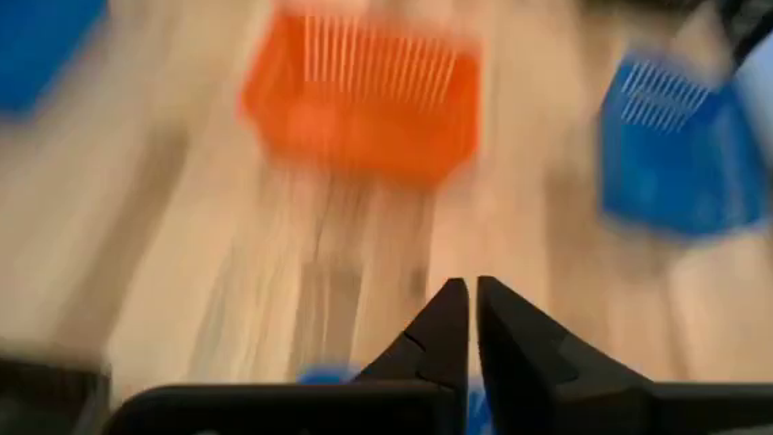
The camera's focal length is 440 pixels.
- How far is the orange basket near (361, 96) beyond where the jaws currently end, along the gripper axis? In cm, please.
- About 27.3 cm along the axis.
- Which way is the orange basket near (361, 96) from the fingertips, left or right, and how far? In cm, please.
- Probably 6.7 cm to the left.
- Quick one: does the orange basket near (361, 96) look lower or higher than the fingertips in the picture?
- The orange basket near (361, 96) is higher in the picture.
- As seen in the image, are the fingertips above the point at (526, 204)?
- No.
